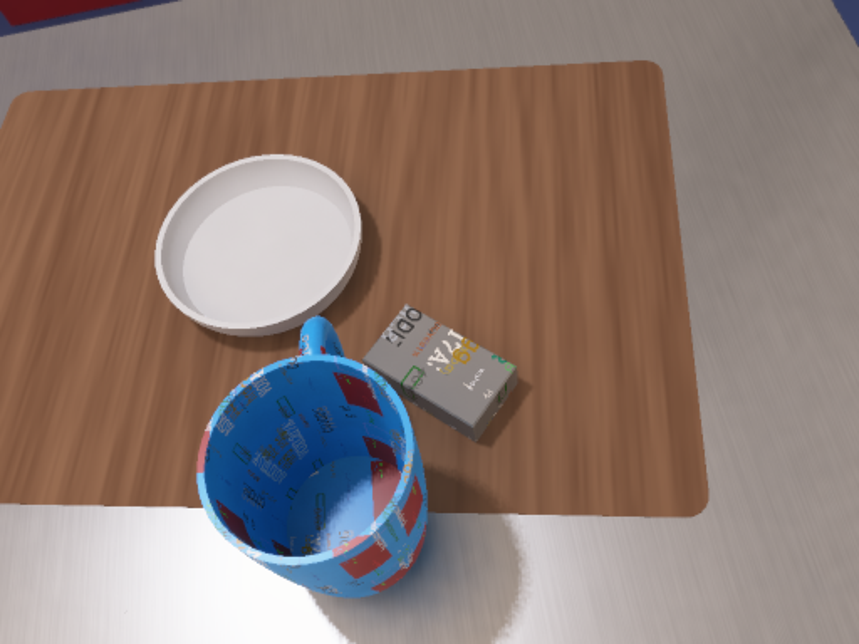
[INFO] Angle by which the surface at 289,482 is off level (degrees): 82°
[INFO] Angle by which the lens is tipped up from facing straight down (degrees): 30°
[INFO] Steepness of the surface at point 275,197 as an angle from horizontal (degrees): 0°
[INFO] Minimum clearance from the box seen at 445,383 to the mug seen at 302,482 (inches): 0.5 inches
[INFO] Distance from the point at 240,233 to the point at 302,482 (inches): 5.7 inches
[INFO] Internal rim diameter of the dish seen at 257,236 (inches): 3.9 inches
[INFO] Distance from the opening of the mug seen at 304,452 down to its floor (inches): 3.3 inches
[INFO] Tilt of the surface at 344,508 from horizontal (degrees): 0°
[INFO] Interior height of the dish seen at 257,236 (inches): 0.7 inches
